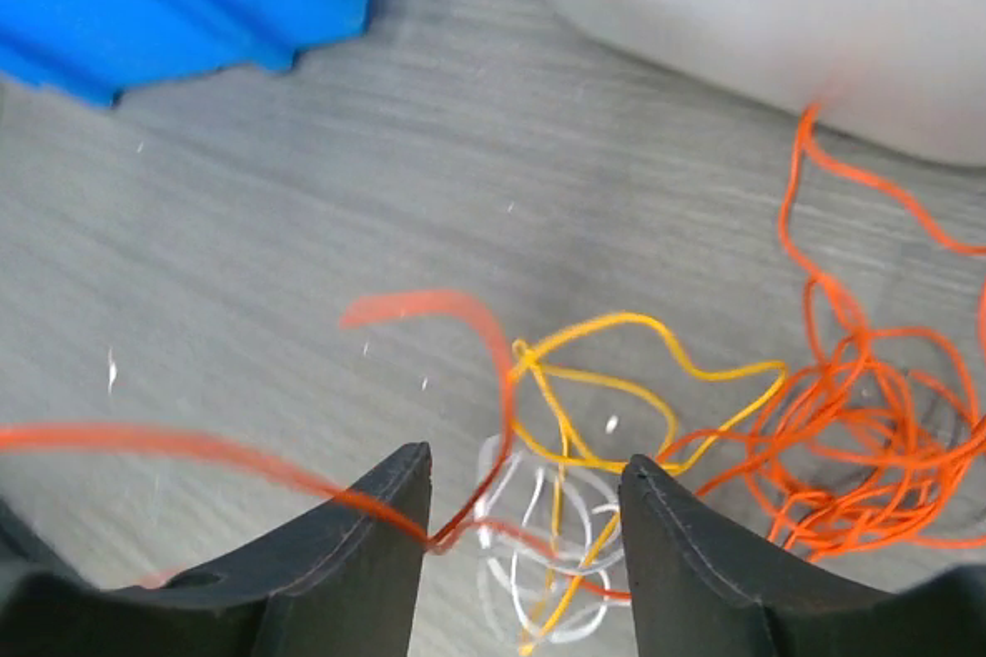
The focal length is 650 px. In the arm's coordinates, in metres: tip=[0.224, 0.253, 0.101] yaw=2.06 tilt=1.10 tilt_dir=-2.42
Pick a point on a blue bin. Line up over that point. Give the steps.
Blue bin: pixel (93, 44)
Spot straight below the gripper: (630, 479)
Gap right in the picture ≈ -0.252 m
Gap up in the picture ≈ 0.214 m
Picture right, in the arm's axes = (cos(yaw), sin(yaw)) = (cos(2.06), sin(2.06)) = (-0.470, 0.883)
Picture up, in the arm's axes = (-sin(yaw), cos(yaw)) = (-0.883, -0.470)
Move = gap right × picture right + gap up × picture up = -0.252 × (-0.470, 0.883) + 0.214 × (-0.883, -0.470) = (-0.071, -0.323) m
New position = tip + move = (0.224, 0.253) + (-0.071, -0.323) = (0.153, -0.070) m
Length of the move = √((-0.071)² + (-0.323)²) = 0.331 m
Lined up to begin with (within 0.02 m)? 0.331 ≥ 0.02, so no
